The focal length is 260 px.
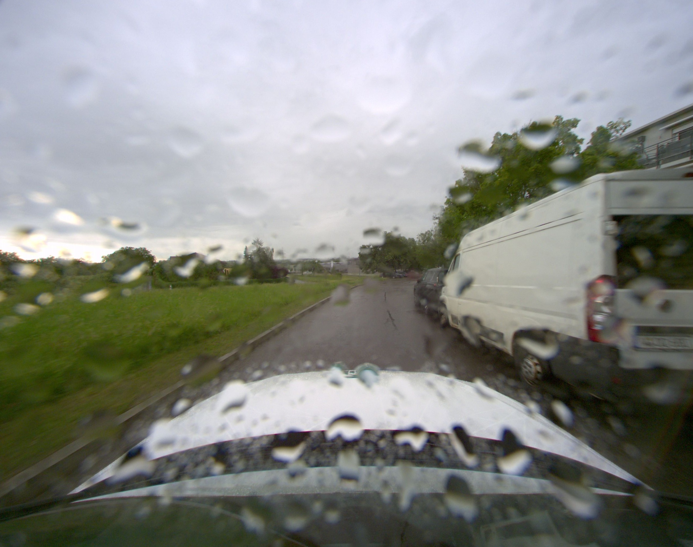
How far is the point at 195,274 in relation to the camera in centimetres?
7521

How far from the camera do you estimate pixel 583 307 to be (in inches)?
96.6

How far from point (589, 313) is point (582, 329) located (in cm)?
16

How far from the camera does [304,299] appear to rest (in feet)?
45.9

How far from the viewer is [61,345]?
4.16 metres

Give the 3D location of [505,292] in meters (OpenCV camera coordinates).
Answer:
(2.24, 0.30, 3.77)

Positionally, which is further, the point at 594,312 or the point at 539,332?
the point at 539,332

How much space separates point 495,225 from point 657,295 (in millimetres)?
2284

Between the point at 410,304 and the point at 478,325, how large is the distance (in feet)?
26.7

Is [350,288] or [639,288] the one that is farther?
[350,288]

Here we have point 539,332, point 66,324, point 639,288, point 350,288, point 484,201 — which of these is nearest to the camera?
point 639,288

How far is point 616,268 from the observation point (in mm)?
2442

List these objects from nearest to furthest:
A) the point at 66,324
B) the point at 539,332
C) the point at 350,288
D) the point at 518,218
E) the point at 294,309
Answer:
the point at 539,332
the point at 518,218
the point at 66,324
the point at 294,309
the point at 350,288

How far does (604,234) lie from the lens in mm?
2403

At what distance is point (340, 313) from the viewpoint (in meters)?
10.1

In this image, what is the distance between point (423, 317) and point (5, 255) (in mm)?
125914

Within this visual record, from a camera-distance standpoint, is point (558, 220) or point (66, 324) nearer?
point (558, 220)

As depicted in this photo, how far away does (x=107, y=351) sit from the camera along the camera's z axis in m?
4.02

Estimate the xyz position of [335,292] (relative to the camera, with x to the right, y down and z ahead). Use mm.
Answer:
(-1177, 1475, 18702)

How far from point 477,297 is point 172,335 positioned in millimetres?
5824

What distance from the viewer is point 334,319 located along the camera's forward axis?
29.3ft

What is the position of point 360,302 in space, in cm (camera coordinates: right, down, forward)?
(49, 157, 1353)

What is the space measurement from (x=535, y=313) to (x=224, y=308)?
803cm
